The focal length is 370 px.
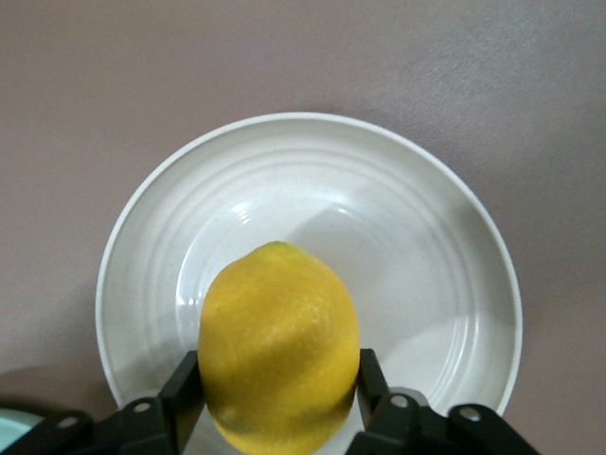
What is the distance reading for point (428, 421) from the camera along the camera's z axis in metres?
0.11

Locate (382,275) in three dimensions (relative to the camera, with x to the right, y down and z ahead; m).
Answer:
(0.038, 0.023, 0.183)

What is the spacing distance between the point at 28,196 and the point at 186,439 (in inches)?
6.61

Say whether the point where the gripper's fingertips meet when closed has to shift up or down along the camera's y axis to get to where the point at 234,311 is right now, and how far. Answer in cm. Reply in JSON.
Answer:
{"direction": "up", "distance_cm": 3.1}

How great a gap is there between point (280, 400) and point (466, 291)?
102 mm

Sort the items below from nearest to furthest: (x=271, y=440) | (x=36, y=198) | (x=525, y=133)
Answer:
(x=271, y=440) → (x=525, y=133) → (x=36, y=198)

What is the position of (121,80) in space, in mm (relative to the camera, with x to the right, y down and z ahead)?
(-98, -79, 194)

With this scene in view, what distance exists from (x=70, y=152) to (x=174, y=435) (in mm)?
163

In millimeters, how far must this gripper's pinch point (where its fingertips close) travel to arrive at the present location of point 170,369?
72

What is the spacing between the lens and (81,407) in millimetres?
220

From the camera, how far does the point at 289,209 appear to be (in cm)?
18.5

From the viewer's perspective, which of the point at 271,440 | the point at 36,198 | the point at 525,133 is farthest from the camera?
the point at 36,198

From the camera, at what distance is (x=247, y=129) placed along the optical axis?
168 millimetres

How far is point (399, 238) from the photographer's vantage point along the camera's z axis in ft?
0.58

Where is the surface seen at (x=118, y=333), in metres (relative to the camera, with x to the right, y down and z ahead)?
(-0.098, 0.055, 0.191)

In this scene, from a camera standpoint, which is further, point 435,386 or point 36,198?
point 36,198

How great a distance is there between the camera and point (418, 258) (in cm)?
17.8

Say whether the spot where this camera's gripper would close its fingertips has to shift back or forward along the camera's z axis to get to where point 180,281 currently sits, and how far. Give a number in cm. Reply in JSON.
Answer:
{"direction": "forward", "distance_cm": 3.2}

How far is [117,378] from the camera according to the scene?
0.19 m

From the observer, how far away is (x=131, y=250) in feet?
0.61

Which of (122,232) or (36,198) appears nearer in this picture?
(122,232)

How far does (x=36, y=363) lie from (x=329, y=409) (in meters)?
0.20

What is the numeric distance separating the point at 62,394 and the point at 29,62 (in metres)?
0.19

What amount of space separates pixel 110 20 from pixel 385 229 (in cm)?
18.0

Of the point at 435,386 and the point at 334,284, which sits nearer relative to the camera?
the point at 334,284

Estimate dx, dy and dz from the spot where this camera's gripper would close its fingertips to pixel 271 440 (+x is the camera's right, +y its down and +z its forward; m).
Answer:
(-0.001, 0.013, -0.039)

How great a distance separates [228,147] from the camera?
173 millimetres
